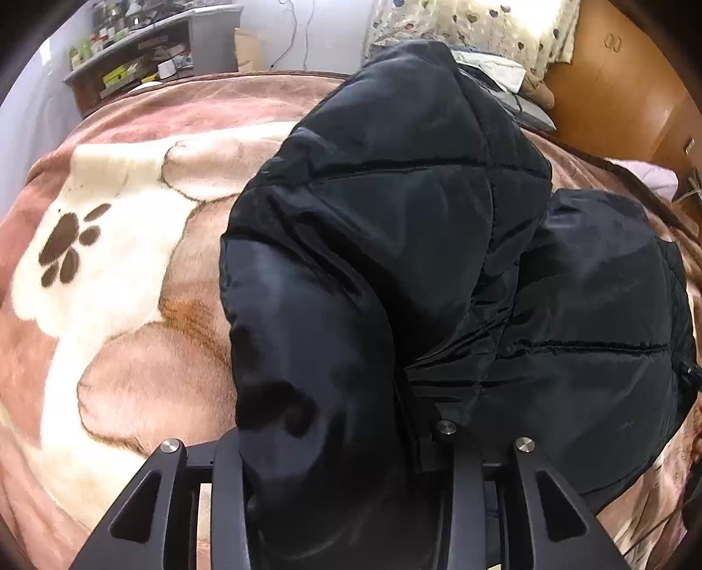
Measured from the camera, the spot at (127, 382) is 0.152 metres away.
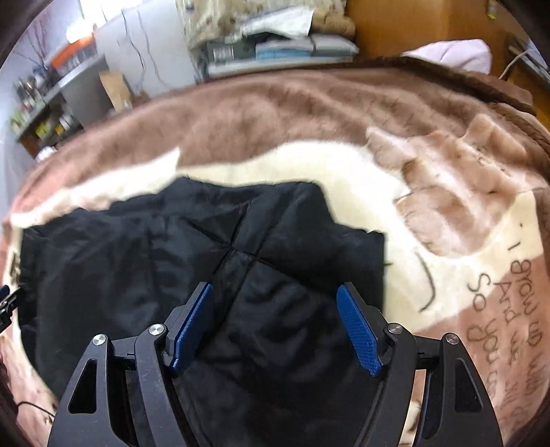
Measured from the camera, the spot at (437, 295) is 0.185 metres away.
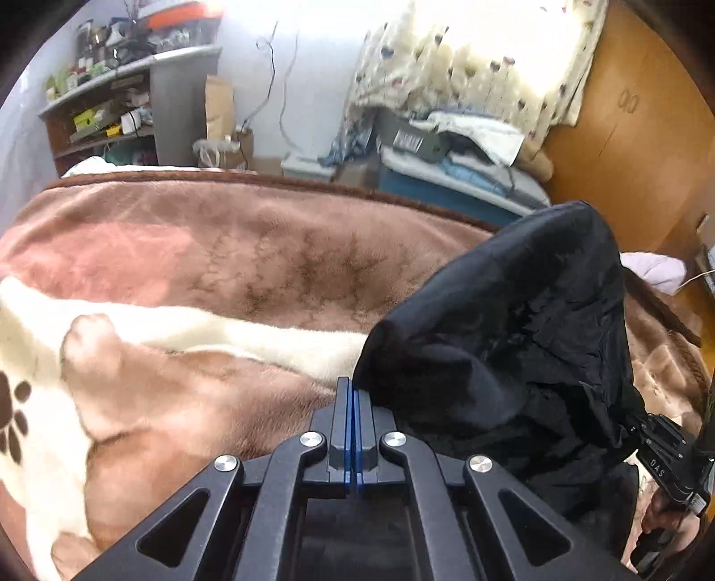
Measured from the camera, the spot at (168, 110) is 0.564 metres away.
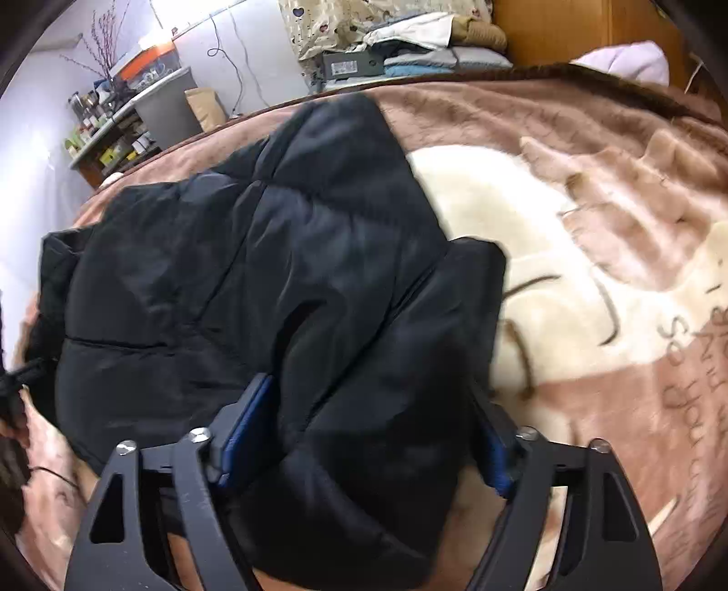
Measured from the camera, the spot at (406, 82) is 0.427 metres away.
